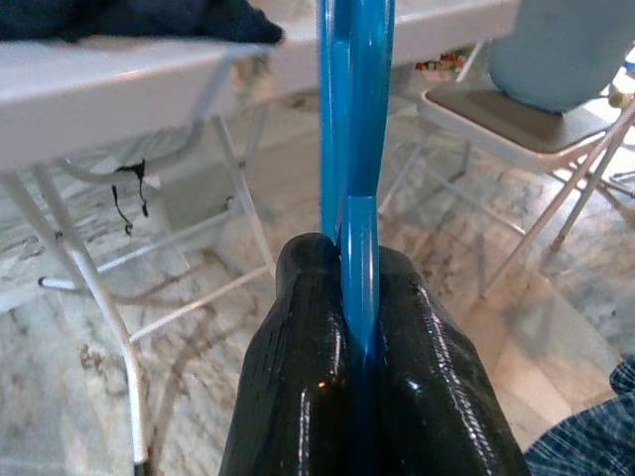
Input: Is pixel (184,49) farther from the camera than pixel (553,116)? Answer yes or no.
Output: no
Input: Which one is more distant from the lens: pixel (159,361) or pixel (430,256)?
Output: pixel (430,256)
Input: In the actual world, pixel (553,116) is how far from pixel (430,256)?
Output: approximately 463 mm
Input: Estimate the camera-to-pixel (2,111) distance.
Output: approximately 242 mm
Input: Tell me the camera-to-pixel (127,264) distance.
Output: approximately 1094 mm
